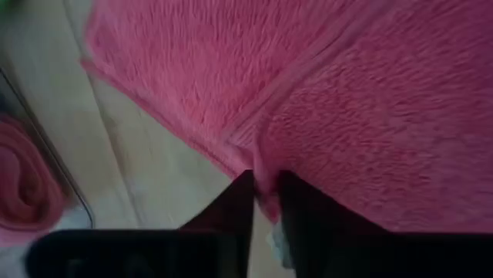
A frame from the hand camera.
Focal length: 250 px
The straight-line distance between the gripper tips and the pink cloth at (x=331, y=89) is 5 cm.
